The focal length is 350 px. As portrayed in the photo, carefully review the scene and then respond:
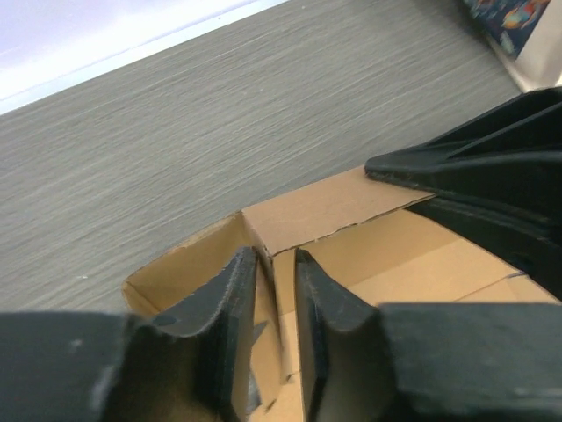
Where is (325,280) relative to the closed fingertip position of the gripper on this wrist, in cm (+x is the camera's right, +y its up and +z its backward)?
(1.6, -0.2, 4.7)

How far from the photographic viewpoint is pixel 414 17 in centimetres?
47.0

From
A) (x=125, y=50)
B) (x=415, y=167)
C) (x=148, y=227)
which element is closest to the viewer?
(x=415, y=167)

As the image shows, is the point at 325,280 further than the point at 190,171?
No

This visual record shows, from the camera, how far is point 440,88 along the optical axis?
437 millimetres

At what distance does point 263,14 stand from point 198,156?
22.3 centimetres

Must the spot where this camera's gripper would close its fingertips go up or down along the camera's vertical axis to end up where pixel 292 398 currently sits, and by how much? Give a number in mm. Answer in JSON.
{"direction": "down", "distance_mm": 153}

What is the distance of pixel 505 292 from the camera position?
35.6 centimetres

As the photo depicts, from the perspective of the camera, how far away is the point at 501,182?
0.105 m

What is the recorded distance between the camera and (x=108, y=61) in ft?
1.404

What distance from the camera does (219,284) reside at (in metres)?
0.099

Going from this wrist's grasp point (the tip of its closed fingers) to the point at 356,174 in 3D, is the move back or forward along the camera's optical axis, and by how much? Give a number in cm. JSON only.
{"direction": "forward", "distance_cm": 2.1}

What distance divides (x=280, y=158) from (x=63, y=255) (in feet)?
0.830

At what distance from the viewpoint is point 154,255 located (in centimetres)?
35.9

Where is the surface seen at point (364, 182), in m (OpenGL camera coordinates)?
(0.038, 0.014, -0.159)

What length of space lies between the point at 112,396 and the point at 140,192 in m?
0.379

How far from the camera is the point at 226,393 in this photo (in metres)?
0.067

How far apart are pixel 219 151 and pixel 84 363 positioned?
380 millimetres

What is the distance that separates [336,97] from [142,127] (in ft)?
0.775

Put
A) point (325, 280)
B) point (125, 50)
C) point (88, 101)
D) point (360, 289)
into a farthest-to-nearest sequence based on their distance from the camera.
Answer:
1. point (125, 50)
2. point (88, 101)
3. point (360, 289)
4. point (325, 280)

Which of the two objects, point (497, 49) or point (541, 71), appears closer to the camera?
point (541, 71)

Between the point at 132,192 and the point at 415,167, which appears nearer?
the point at 415,167

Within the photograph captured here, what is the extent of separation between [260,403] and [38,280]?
25.4 cm

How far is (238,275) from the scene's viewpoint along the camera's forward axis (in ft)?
0.350

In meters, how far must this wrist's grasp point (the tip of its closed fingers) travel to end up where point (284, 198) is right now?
0.031

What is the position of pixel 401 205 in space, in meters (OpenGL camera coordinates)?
(0.046, 0.003, -0.132)

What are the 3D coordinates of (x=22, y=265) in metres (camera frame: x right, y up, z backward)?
(-0.267, -0.055, -0.350)
